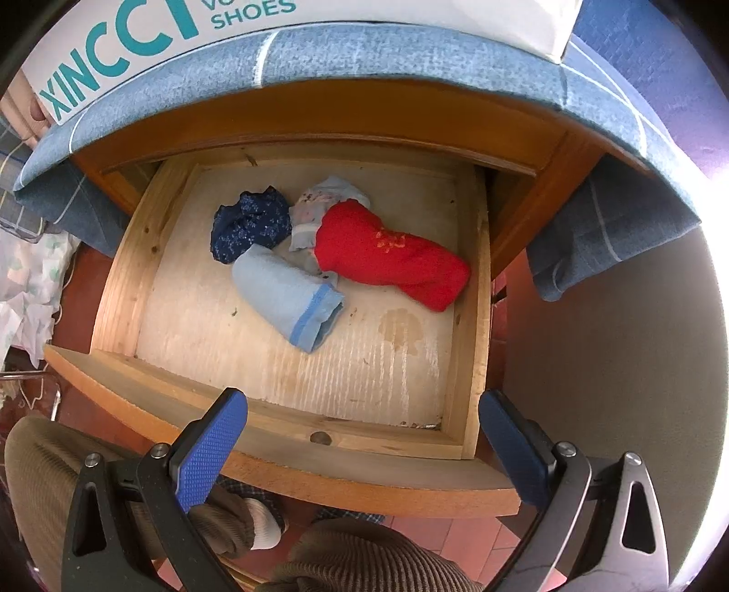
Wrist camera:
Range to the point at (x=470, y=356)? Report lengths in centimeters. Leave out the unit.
19.2
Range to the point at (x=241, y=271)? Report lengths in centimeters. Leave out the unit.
25.6
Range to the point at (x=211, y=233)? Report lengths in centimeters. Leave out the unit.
28.3
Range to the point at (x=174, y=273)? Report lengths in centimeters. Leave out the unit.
28.8
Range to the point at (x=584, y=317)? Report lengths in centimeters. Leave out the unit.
30.0
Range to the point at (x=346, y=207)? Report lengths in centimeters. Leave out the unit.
24.0
